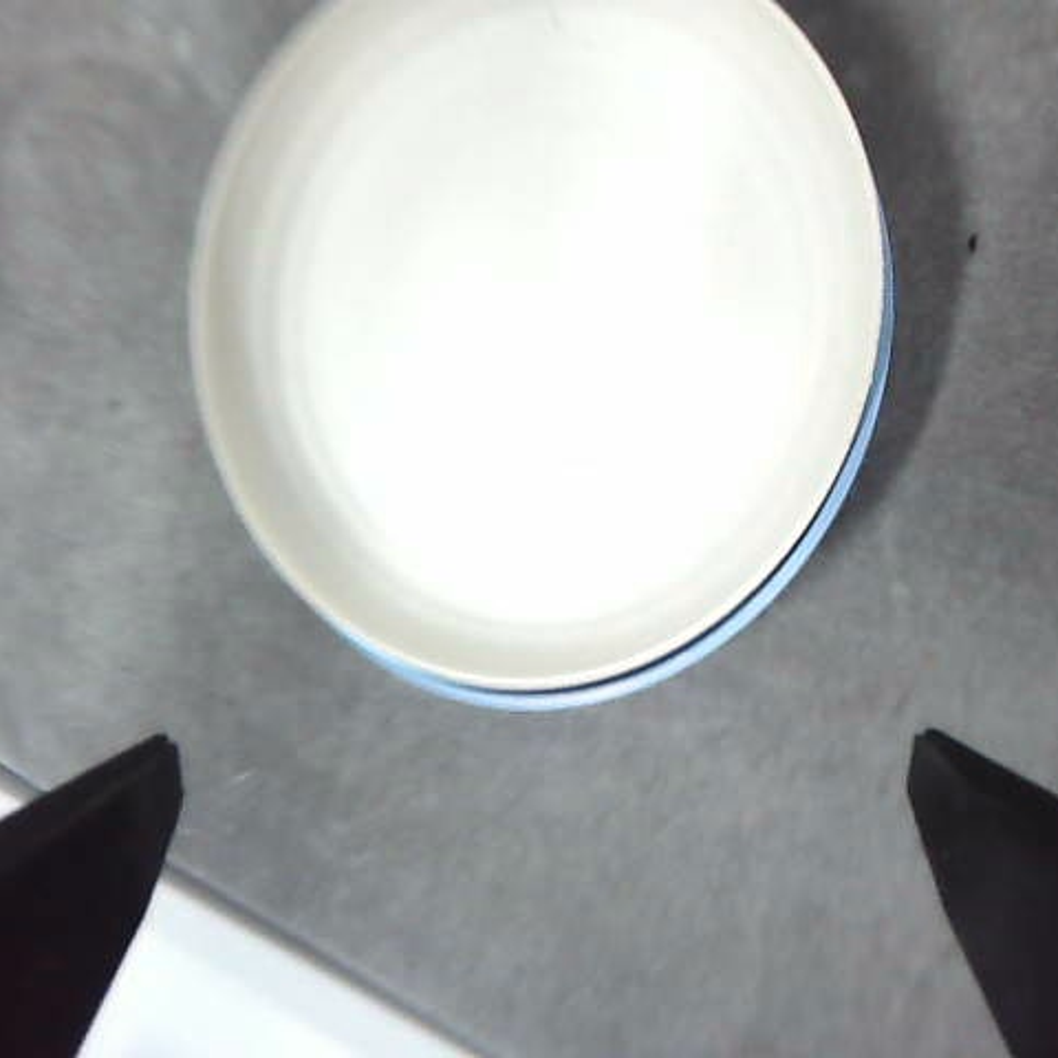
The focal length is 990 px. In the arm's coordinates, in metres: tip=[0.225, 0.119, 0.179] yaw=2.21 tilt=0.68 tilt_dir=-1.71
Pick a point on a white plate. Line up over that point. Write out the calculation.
White plate: at (538, 314)
Going straight down, the gripper lands at: (843, 690)
Error right in the picture ≈ -0.081 m
Error up in the picture ≈ 0.105 m
Picture right, in the arm's axes = (cos(yaw), sin(yaw)) = (cos(2.21), sin(2.21)) = (-0.597, 0.803)
Picture up, in the arm's axes = (-sin(yaw), cos(yaw)) = (-0.803, -0.597)
Move = error right × picture right + error up × picture up = -0.081 × (-0.597, 0.803) + 0.105 × (-0.803, -0.597) = (-0.036, -0.128) m
New position = tip + move = (0.225, 0.119) + (-0.036, -0.128) = (0.189, -0.009) m
Distance to move = √((-0.036)² + (-0.128)²) = 0.133 m
Lined up already (within 0.02 m)? 0.133 ≥ 0.02, so no
